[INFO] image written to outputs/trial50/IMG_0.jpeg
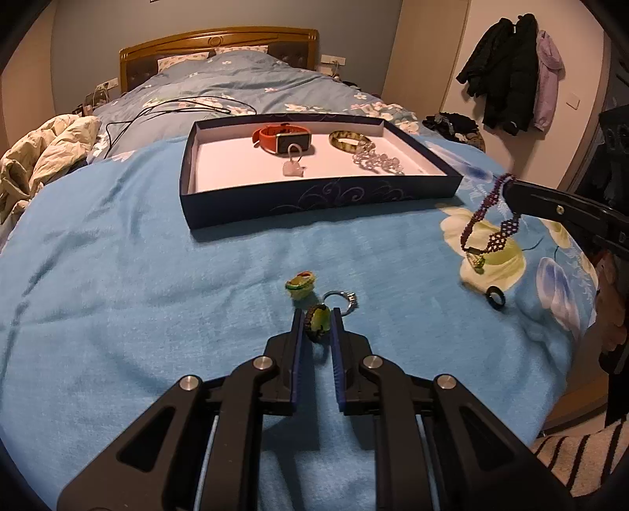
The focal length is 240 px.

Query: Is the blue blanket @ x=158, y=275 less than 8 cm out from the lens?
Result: no
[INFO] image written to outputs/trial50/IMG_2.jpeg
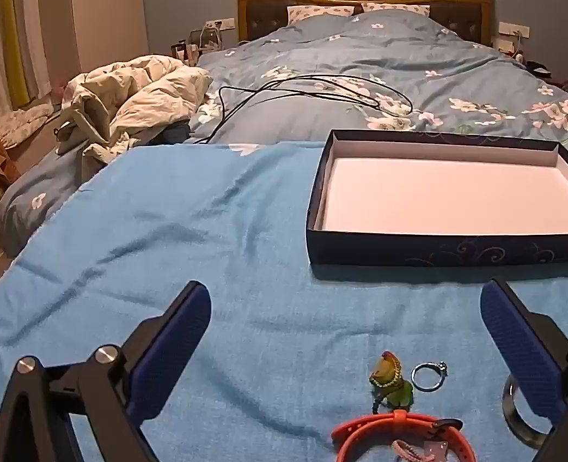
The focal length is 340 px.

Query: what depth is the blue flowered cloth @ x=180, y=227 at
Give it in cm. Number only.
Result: 29.9
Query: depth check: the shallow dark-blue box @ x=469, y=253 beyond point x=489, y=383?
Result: yes
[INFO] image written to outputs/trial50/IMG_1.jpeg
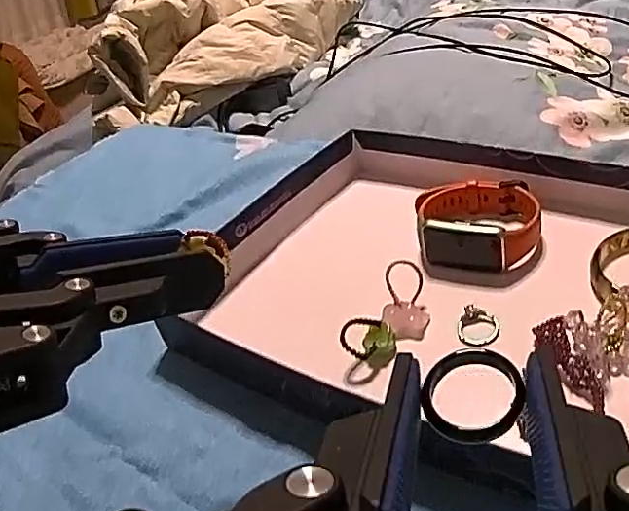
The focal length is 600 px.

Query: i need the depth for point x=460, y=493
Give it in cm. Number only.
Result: 19.7
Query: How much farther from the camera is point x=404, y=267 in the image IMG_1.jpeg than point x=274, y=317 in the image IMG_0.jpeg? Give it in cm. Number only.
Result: 17.4
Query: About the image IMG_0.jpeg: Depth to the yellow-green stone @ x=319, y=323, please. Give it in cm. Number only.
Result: 12.4
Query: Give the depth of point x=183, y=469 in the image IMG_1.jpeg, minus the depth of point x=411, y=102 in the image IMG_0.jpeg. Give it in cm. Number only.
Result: -163.5
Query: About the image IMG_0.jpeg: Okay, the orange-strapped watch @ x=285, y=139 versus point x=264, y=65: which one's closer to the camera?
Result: orange-strapped watch @ x=285, y=139
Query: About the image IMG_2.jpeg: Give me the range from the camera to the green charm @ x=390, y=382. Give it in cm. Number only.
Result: 15.9
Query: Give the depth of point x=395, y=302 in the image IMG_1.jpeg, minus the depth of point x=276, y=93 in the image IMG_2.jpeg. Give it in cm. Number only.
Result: -42.6
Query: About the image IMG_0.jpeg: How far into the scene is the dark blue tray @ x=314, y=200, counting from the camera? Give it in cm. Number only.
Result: 19.6
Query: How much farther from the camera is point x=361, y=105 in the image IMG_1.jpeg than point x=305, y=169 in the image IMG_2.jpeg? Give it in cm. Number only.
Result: 25.6
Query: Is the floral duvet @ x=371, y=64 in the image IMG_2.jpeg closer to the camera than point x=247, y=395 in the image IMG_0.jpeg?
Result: no
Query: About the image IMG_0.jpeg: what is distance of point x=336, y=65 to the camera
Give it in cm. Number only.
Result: 187.7
